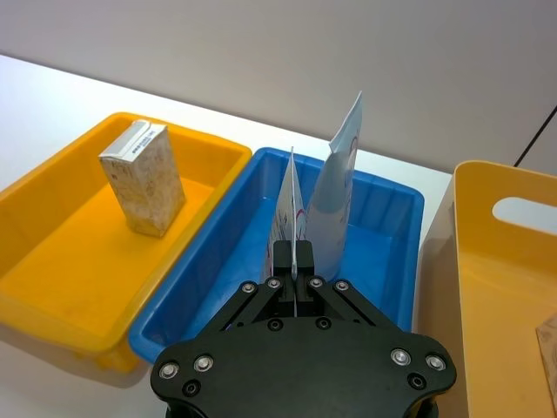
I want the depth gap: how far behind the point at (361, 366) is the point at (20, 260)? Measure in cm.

21.7 centimeters.

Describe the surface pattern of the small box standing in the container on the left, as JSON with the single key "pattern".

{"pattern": "mottled brown and beige"}

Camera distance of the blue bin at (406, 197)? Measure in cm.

34.4 centimeters.

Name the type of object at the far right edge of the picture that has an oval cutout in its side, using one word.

Bin

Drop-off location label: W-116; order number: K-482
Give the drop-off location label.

The drop-off location label is W-116.

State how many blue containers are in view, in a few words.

One blue container

